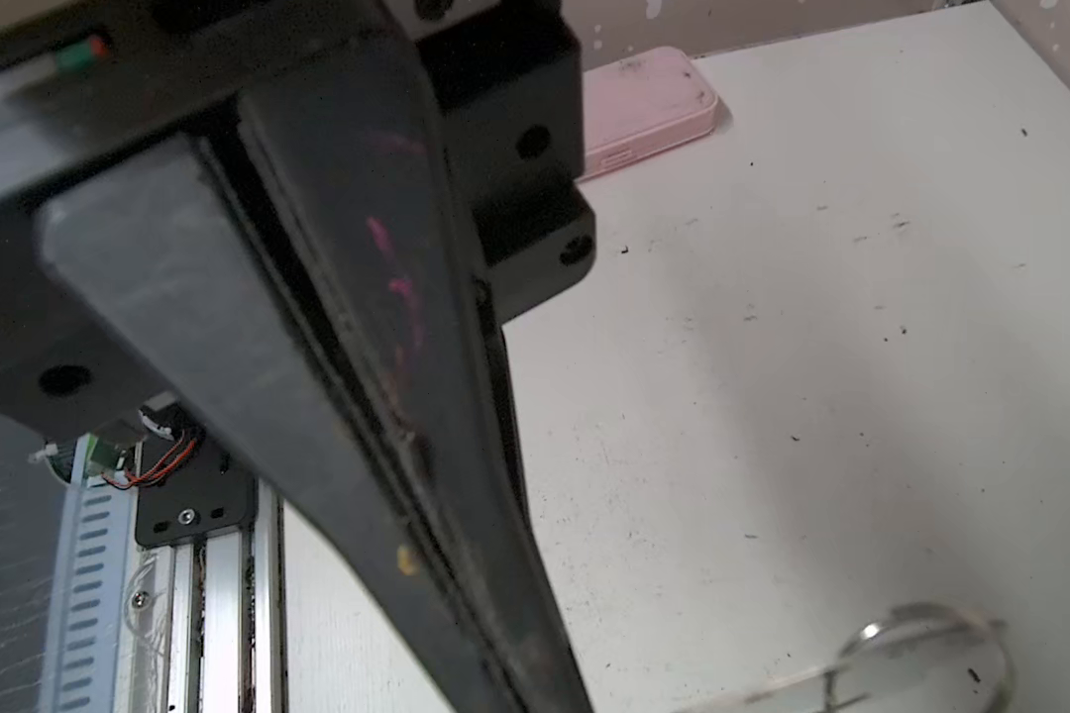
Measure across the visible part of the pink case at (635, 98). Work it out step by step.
Actual span: about 9.1 cm
Opposite edges: (622, 59), (655, 154)
Span in the image = sqrt((655 - 622)^2 + (154 - 59)^2) = 101 px
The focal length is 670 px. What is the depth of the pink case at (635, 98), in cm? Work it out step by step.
Distance from the camera = focal length * actual span / span in the image = 670 * 9.1 / 101 = 60.4 cm
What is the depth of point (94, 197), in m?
0.07
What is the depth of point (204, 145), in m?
0.07
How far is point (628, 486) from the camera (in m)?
0.43
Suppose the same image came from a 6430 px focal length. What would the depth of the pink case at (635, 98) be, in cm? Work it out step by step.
Distance from the camera = focal length * actual span / span in the image = 6430 * 9.1 / 101 = 579.3 cm
